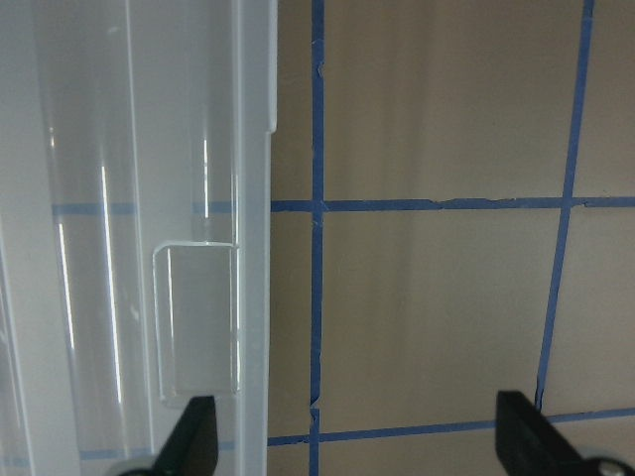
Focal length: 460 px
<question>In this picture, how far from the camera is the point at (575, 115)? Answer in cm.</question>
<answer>42.0 centimetres</answer>
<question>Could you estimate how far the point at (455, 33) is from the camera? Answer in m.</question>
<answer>0.388 metres</answer>
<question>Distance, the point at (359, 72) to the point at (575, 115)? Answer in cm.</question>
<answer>20.5 centimetres</answer>
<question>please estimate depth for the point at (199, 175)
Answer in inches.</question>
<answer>15.4 inches</answer>
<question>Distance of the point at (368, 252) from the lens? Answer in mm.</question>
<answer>427 millimetres</answer>
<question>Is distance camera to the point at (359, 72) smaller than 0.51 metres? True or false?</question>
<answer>true</answer>
